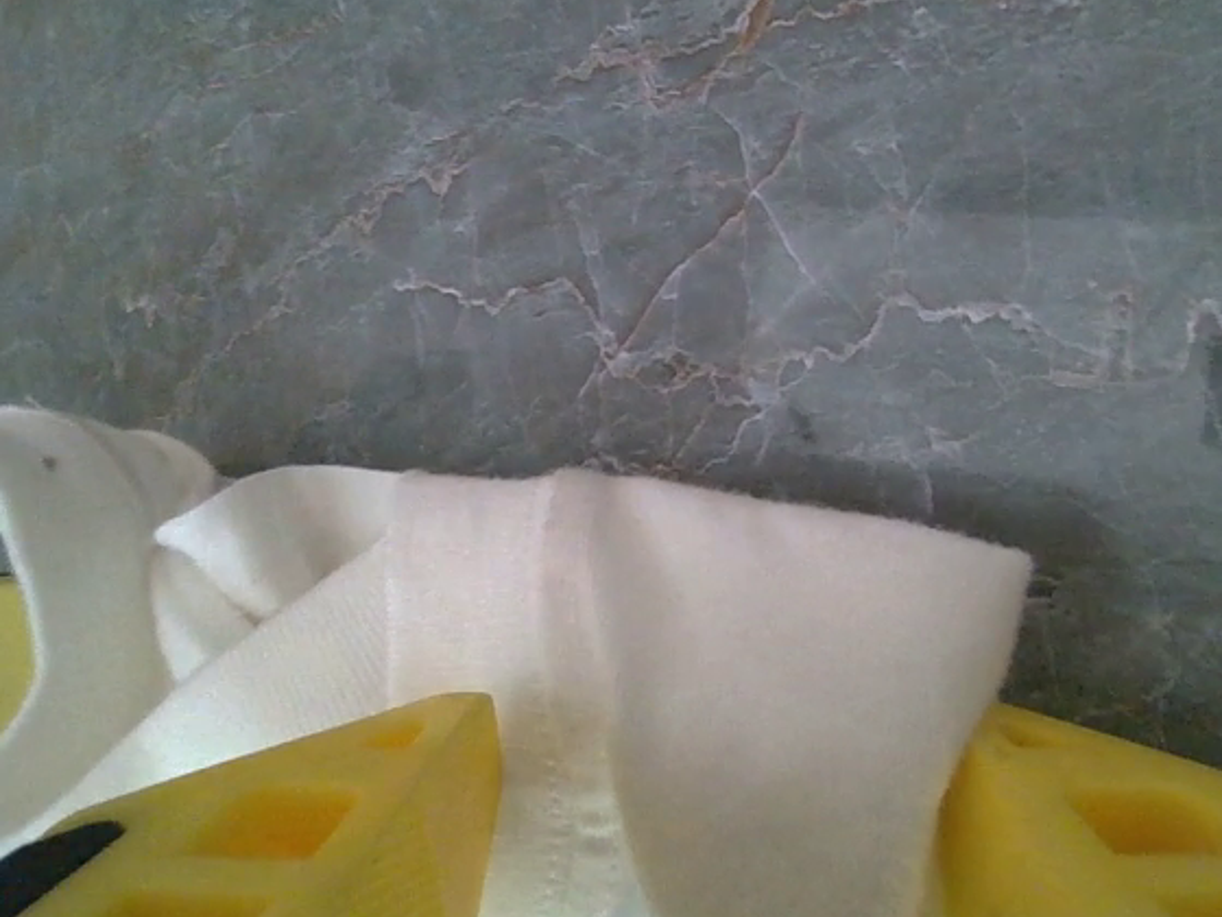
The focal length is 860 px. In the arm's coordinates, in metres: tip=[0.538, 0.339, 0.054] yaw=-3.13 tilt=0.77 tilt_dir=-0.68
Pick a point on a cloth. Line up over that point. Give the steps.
Cloth: pixel (738, 686)
Going straight down, the gripper lands at: (710, 733)
Gap right in the image ≈ 0.004 m
Gap up in the image ≈ 0.006 m
Image right, in the arm's axes = (cos(yaw), sin(yaw)) = (cos(-3.13), sin(-3.13)) = (-1.000, -0.012)
Image up, in the arm's axes = (-sin(yaw), cos(yaw)) = (0.012, -1.000)
Move = gap right · image right + gap up · image up = 0.004 · (-1.000, -0.012) + 0.006 · (0.012, -1.000) = (-0.004, -0.006) m
Target = tip + move = (0.538, 0.339) + (-0.004, -0.006) = (0.534, 0.333) m
Distance to move = √((-0.004)² + (-0.006)²) = 0.007 m
Already lined up (within 0.02 m)? 0.007 < 0.02, so yes
